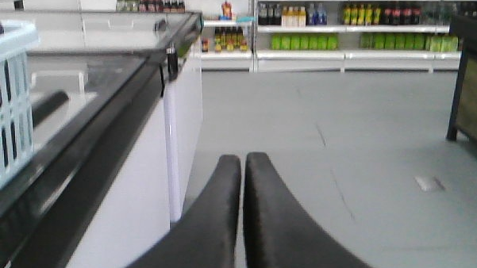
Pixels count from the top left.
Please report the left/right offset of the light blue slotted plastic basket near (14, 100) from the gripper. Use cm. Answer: Left 22.7 centimeters
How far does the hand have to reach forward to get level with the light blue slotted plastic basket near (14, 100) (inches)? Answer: Approximately 10.5 inches
